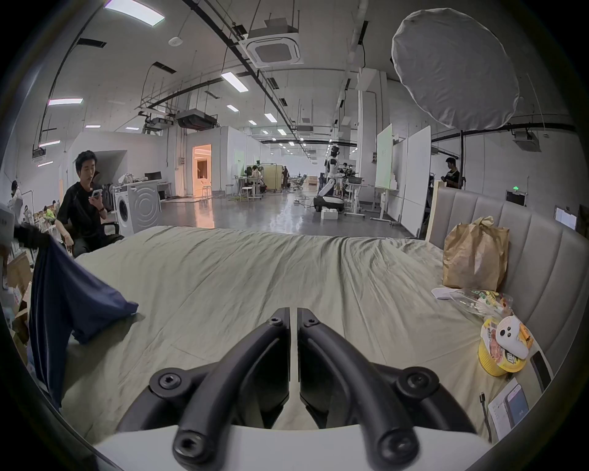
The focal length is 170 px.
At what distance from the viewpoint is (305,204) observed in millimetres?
4787

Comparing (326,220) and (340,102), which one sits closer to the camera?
(326,220)

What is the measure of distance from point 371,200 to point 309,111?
467.9cm

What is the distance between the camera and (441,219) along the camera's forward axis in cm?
76.5

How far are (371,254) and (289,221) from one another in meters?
2.680

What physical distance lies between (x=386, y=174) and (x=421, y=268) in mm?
3468

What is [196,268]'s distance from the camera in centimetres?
56.3

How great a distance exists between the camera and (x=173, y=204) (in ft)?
16.785

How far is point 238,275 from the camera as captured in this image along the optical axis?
0.550 m

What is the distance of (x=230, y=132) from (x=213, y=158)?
1.293m

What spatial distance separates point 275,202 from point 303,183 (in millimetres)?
2165

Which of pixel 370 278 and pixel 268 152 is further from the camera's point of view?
pixel 268 152

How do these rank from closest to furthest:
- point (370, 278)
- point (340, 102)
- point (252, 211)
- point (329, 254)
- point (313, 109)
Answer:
point (370, 278)
point (329, 254)
point (252, 211)
point (340, 102)
point (313, 109)

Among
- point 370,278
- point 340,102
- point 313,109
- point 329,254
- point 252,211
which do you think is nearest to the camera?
point 370,278

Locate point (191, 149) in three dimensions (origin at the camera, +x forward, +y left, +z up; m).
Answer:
(6.008, 4.424, 3.707)

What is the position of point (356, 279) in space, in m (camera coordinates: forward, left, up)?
(0.545, -0.205, -0.147)

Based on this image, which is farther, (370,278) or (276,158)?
(276,158)

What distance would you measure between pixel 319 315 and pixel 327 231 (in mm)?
2446

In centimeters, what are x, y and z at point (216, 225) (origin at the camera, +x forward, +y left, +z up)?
(308.9, 149.7, 20.0)

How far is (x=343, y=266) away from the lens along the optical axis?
63.0cm

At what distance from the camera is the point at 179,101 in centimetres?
455.2

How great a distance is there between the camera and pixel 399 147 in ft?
9.893

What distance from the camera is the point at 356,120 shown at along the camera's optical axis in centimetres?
559.9
